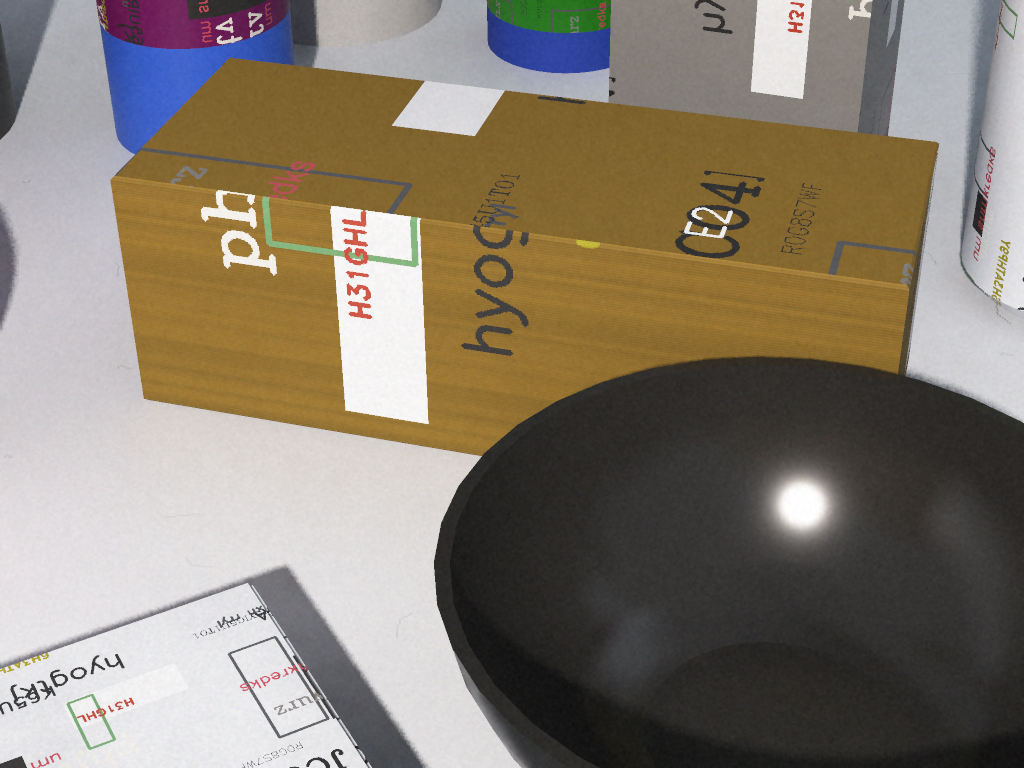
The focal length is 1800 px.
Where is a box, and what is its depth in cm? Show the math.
Position in the image: (495, 249)
Edges: (118, 228), (913, 323)
Size in pixels = √((913 - 118)² + (323 - 228)²) = 801 px
Physical size ≈ 18.9 cm
Distance = focal length · physical size / size in pixels = 1800 · 18.9 / 801 = 42.5 cm
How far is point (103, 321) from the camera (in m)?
0.497
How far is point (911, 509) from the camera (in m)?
0.387
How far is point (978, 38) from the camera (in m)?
0.645
